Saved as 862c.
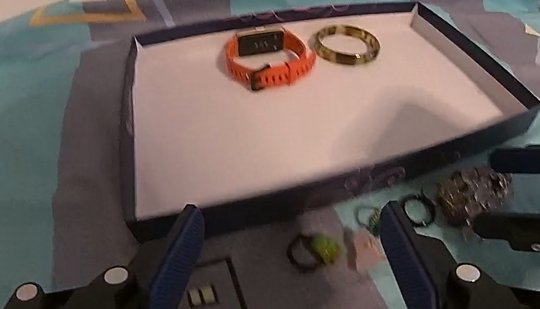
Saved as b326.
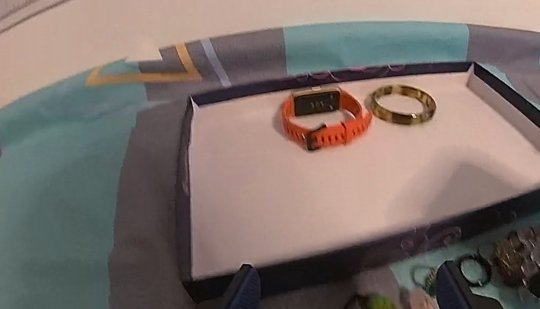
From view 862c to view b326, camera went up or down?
Up.
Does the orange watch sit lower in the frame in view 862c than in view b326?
No.
